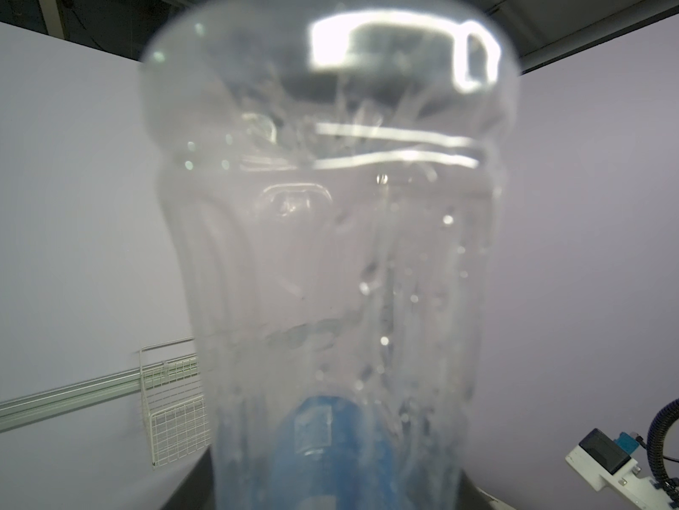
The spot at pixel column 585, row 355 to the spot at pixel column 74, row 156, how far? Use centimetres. 102.3 cm
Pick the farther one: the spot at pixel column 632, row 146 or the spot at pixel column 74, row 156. the spot at pixel column 632, row 146
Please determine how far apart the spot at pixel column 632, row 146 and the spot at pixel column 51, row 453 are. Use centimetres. 113.3 cm
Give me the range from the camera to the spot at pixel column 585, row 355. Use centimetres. 60.8 cm
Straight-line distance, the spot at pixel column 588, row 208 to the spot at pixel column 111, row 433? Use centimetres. 100.1 cm
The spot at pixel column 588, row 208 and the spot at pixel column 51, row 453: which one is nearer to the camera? the spot at pixel column 51, row 453
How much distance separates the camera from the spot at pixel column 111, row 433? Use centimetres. 51.2 cm
